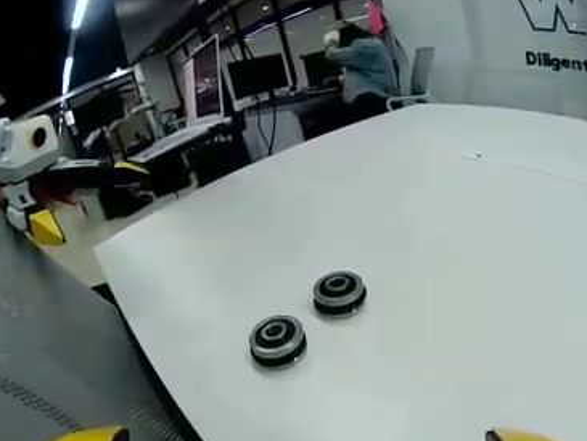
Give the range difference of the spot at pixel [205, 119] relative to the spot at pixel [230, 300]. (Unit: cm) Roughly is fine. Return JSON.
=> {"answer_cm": 62}
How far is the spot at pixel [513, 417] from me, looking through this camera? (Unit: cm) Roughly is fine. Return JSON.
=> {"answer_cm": 14}
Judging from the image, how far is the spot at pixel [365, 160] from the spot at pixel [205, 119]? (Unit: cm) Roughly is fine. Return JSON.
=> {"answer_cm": 53}
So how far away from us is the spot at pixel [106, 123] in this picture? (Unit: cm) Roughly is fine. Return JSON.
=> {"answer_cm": 326}
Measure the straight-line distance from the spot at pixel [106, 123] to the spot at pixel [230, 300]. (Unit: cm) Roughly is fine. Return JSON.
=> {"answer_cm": 374}
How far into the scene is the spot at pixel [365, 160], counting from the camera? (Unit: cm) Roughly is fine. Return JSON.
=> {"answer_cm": 64}
